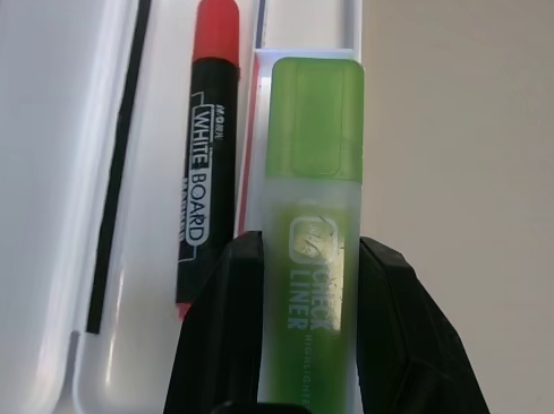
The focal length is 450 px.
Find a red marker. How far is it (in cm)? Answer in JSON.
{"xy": [209, 182], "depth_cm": 14.9}
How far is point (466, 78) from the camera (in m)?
0.161
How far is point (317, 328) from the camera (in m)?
0.109
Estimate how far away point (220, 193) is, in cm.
14.9
